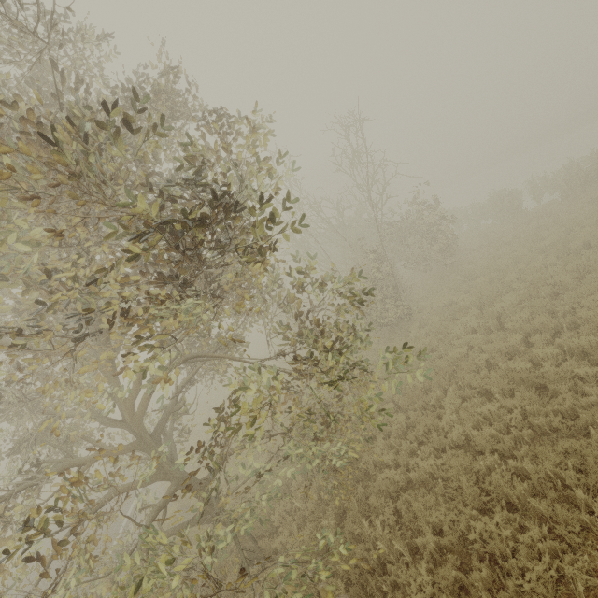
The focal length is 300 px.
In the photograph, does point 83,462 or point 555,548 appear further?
point 83,462

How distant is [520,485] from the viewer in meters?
5.64

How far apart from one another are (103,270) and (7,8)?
4649 millimetres

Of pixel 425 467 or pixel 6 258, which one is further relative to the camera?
pixel 425 467

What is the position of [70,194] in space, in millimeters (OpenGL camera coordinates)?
(-1941, 885, -2541)

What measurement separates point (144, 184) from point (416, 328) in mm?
12724

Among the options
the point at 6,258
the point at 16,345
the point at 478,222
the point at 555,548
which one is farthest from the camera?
the point at 478,222

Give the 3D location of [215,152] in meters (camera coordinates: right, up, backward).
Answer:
(-1.05, 1.84, -3.76)

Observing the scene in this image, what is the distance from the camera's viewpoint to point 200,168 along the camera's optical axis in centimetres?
341

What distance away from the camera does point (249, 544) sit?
7.54m

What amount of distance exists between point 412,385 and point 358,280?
662 cm

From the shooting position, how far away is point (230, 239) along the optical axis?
345 cm

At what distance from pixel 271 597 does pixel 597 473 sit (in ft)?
23.2

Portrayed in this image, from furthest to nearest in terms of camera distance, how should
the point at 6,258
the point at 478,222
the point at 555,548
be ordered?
1. the point at 478,222
2. the point at 555,548
3. the point at 6,258

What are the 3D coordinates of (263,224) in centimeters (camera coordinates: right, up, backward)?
(-40, 83, -333)

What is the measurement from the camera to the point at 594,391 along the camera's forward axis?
6566 mm

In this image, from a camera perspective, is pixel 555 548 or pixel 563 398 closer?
pixel 555 548

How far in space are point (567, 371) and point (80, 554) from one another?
10228 mm

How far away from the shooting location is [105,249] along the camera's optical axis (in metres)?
3.07

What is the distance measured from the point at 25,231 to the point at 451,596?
7.93 metres

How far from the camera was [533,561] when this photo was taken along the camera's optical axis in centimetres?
470

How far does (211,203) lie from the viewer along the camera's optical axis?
3.07 m

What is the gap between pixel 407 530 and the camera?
647 centimetres
